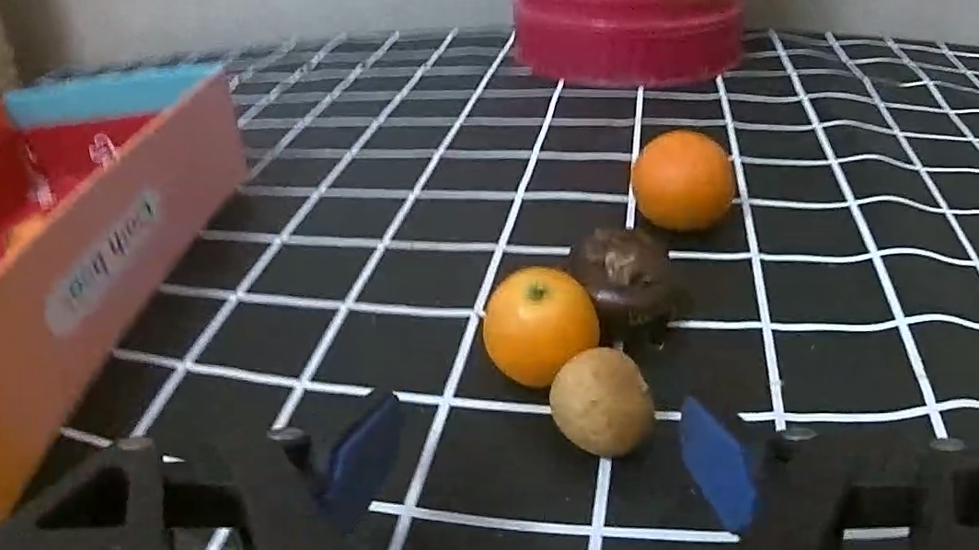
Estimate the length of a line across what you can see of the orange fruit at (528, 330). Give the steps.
Real size ≈ 3.0 cm
Edge pixels: (492, 360), (582, 287)
Size in the image = √((582 - 492)² + (360 - 287)²) = 116 px
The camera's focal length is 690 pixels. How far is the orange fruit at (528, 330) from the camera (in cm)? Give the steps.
Depth = focal length · real size / size in the image = 690 · 3.0 / 116 = 17.8 cm
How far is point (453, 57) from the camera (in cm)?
43.4
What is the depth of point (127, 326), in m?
0.210
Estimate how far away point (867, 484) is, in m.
0.082
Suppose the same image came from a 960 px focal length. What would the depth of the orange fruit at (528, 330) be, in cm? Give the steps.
Depth = focal length · real size / size in the image = 960 · 3.0 / 116 = 24.8 cm
